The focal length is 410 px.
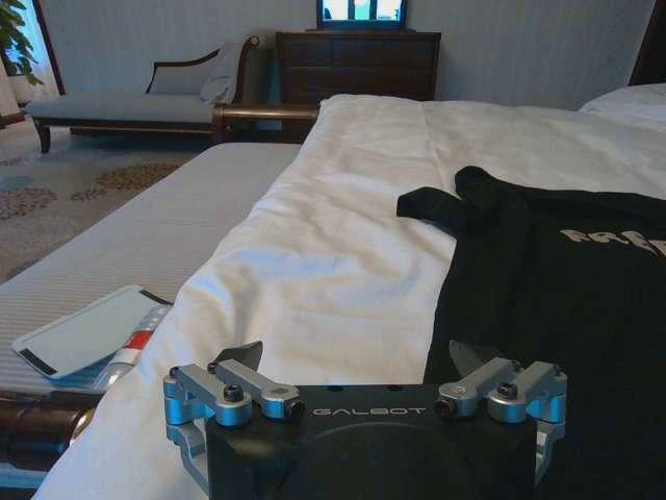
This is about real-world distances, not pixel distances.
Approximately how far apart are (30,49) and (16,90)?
0.475m

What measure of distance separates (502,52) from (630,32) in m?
0.915

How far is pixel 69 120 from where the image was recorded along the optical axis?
3.085 meters

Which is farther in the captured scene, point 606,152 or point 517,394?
point 606,152

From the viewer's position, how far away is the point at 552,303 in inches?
15.48

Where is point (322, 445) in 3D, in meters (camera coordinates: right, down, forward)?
(-0.004, 0.054, 0.115)

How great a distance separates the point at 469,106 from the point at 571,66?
2.464 m

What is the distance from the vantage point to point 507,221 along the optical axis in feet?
1.718

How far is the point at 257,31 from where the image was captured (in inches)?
107.84

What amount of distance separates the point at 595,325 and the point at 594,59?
12.088 feet

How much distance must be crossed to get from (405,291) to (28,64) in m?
5.705

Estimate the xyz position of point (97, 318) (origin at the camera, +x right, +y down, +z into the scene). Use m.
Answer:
(-0.363, 0.096, 0.622)

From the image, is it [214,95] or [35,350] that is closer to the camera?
[35,350]

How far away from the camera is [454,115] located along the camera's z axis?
50.52 inches

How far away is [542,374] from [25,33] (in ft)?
19.200

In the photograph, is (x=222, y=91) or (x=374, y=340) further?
(x=222, y=91)

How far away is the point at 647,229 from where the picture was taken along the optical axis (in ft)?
1.867

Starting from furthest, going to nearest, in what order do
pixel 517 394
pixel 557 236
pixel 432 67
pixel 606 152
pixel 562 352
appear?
pixel 432 67 → pixel 606 152 → pixel 557 236 → pixel 562 352 → pixel 517 394

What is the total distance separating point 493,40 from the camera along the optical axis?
10.465 feet

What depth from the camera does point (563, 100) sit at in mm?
3325

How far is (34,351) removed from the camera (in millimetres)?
559

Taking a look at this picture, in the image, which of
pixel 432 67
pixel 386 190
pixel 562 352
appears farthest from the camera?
pixel 432 67

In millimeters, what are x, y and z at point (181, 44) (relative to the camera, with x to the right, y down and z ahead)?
(-1293, -1773, 3437)
